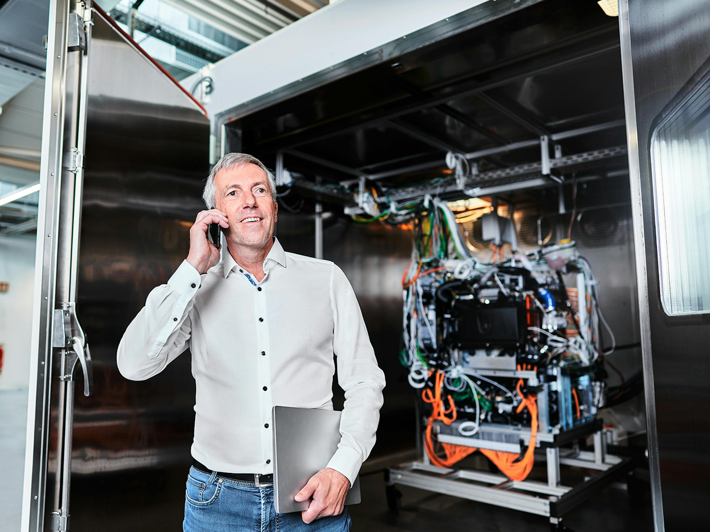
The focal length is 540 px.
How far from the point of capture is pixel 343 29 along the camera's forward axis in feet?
7.68

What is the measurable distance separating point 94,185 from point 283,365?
3.23 feet

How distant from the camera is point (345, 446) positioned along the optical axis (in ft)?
3.85

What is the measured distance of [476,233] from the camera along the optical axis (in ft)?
19.4

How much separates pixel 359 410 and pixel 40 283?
1041 mm

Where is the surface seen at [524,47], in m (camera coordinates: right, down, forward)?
(0.68, -0.88, 2.15)

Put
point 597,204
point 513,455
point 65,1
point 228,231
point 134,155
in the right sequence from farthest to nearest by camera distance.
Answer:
1. point 597,204
2. point 513,455
3. point 134,155
4. point 65,1
5. point 228,231

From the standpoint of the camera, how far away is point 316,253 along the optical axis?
15.4 feet

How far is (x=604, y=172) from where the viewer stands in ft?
14.9

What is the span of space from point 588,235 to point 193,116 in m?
4.56

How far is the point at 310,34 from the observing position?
246 centimetres

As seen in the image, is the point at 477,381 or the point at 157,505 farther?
the point at 477,381

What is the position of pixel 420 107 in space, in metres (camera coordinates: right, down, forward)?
(0.34, -0.82, 2.76)

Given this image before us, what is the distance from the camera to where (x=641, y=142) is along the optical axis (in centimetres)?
146

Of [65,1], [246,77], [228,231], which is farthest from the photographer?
[246,77]

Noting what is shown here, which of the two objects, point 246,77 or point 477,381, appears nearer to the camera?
point 246,77

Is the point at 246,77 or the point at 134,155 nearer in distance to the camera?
the point at 134,155

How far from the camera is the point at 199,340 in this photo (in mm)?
1335

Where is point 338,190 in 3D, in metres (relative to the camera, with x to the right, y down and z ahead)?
(-0.14, -0.62, 4.42)

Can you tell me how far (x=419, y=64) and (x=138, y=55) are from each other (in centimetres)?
112

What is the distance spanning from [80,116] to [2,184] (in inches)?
41.7

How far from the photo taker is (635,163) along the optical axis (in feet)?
4.86

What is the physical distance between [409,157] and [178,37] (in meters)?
1.95
